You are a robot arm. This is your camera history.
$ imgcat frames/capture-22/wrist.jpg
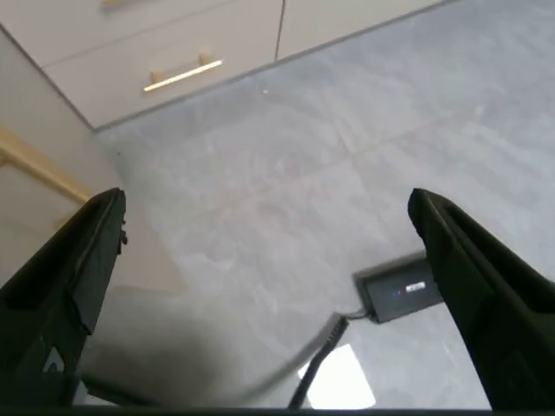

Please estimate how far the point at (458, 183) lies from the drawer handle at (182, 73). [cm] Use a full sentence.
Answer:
The point at (458, 183) and the drawer handle at (182, 73) sit about 67.8 cm from each other.
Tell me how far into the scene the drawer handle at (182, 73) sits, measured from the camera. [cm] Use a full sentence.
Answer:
Along the camera's viewing axis, the drawer handle at (182, 73) is 71.5 cm out.
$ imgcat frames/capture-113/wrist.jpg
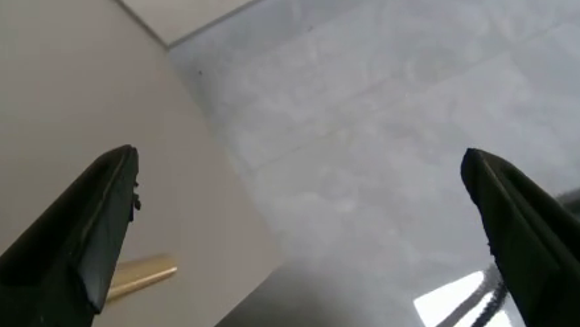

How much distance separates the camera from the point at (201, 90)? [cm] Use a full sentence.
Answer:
The estimated depth of the point at (201, 90) from the camera is 82.7 cm.
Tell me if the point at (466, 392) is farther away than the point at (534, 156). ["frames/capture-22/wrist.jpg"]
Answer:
no
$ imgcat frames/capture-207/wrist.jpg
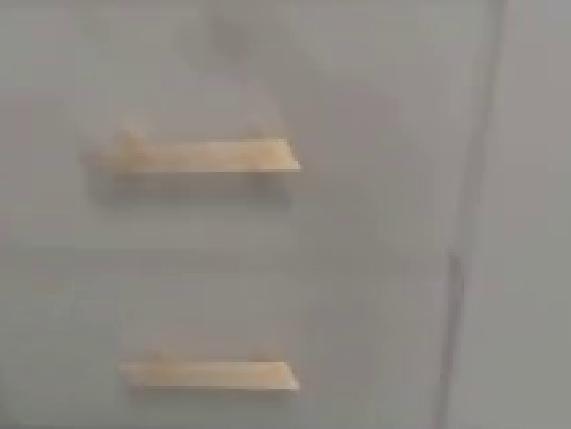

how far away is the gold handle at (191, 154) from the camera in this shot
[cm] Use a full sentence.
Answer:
By my estimate, the gold handle at (191, 154) is 65.5 cm from the camera.
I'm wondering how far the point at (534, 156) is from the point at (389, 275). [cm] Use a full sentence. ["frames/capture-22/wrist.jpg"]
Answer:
The estimated distance from the point at (534, 156) to the point at (389, 275) is 48.6 cm.
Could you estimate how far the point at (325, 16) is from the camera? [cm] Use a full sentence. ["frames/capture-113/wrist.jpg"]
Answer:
The picture puts the point at (325, 16) at a depth of 81.9 cm.
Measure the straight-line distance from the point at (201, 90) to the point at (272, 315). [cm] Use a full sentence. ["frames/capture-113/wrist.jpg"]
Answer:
The actual distance between the point at (201, 90) and the point at (272, 315) is close to 43.2 cm.
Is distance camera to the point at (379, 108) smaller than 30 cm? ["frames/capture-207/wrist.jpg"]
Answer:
no
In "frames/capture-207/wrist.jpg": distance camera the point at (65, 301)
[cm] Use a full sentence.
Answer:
The camera is separated from the point at (65, 301) by 75.4 cm.
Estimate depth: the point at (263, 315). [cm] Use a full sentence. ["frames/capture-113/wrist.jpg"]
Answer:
The camera sees the point at (263, 315) at a depth of 76.6 cm.
